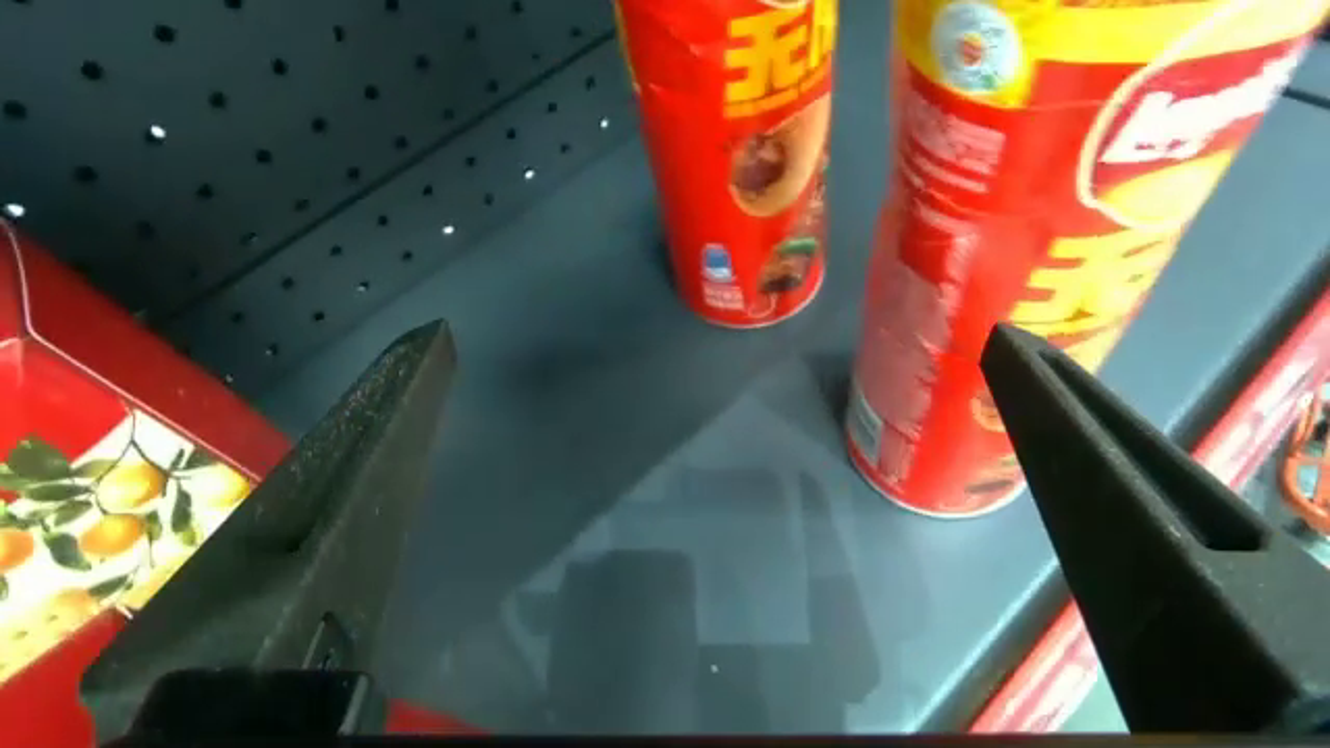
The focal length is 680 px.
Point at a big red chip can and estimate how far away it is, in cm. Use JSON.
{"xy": [728, 55], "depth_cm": 19.0}
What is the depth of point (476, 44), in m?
0.287
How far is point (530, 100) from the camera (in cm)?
32.0
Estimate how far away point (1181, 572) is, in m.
0.077
